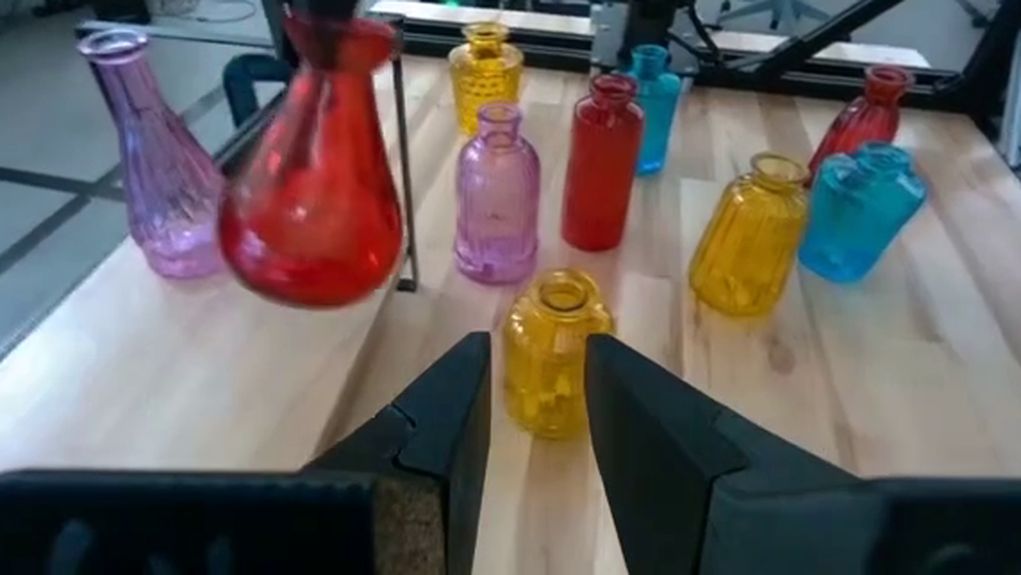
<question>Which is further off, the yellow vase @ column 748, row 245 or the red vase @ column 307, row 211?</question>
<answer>the yellow vase</answer>
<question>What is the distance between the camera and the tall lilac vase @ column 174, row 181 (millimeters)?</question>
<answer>345 millimeters</answer>
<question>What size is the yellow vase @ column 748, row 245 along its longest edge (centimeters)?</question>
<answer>11.3 centimeters</answer>
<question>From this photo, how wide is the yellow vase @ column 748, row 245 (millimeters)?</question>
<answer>57 millimeters</answer>
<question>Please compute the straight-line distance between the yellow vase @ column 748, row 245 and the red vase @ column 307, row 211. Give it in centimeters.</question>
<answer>29.6 centimeters</answer>
